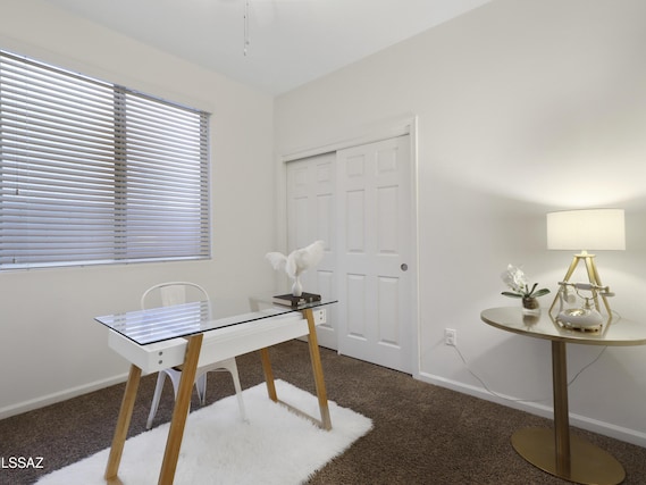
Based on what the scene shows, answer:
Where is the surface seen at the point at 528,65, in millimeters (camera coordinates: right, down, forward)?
(1301, -1127, 2141)

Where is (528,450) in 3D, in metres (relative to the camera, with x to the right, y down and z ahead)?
(1.06, 1.08, 1.74)

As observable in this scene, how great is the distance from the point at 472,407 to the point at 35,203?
322cm

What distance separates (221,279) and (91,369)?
1240 mm

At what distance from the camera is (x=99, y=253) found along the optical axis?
7.84 ft

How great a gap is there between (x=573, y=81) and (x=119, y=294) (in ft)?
11.1

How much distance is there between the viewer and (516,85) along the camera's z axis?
219cm

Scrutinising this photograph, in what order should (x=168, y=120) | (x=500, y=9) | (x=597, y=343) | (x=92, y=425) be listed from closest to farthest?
(x=597, y=343)
(x=92, y=425)
(x=500, y=9)
(x=168, y=120)

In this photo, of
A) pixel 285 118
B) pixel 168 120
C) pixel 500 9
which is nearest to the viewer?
pixel 500 9

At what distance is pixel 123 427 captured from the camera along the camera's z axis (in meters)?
1.45

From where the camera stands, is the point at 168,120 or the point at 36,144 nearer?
the point at 36,144

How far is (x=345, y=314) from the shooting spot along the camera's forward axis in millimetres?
3139

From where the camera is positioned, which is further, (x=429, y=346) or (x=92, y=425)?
(x=429, y=346)

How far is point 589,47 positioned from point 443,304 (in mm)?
1799

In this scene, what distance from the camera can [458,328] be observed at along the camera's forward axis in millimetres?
2436

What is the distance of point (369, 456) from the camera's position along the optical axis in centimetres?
168

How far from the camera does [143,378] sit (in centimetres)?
253

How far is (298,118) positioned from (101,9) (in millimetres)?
1806

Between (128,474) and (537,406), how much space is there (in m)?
2.33

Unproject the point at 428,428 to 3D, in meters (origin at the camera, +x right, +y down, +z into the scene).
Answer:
(0.61, 1.09, 1.94)

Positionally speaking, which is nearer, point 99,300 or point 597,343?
point 597,343

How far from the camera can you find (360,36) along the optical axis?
8.59ft

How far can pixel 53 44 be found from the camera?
7.05ft
